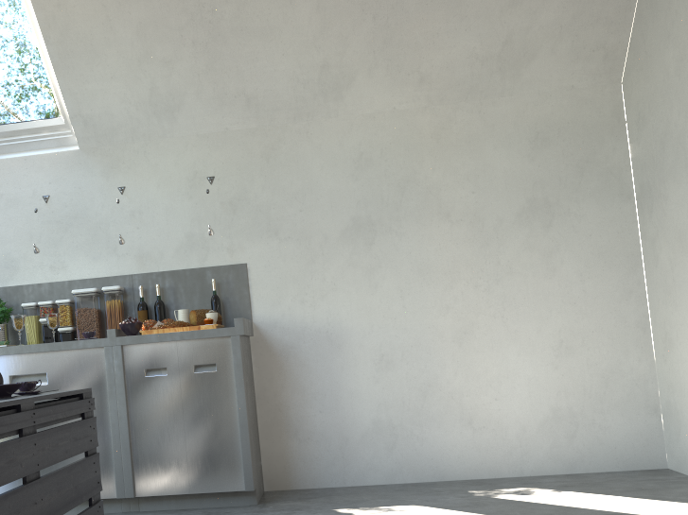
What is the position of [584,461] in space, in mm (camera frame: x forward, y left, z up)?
(5267, -1427, -1249)

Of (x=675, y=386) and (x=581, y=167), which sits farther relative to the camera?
(x=581, y=167)

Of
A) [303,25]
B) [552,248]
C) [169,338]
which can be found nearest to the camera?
[169,338]

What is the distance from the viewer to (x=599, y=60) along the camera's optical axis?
17.7 ft

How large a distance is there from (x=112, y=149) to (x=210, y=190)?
73cm

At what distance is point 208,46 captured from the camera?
507 centimetres

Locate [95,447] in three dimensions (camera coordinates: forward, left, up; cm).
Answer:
(329, 103, -79)

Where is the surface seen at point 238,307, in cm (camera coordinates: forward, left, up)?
(533, 69, -32)

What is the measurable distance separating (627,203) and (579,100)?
0.70 metres

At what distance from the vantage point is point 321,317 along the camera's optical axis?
17.5ft

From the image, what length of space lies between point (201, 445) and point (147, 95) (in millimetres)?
2236

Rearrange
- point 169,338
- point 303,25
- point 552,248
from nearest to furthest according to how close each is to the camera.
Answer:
point 169,338 < point 303,25 < point 552,248

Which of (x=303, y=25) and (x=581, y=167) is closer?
(x=303, y=25)

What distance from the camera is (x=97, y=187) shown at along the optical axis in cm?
541

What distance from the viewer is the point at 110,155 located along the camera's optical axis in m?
5.44

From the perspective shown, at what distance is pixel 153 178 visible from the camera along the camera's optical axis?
17.8 ft

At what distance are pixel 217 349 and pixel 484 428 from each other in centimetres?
175

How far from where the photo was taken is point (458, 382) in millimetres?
5308

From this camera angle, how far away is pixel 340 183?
5.44 m

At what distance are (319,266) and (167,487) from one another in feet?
5.59

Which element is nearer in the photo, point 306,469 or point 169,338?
point 169,338

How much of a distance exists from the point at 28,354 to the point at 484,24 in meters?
3.36

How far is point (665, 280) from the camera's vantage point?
5.09 m
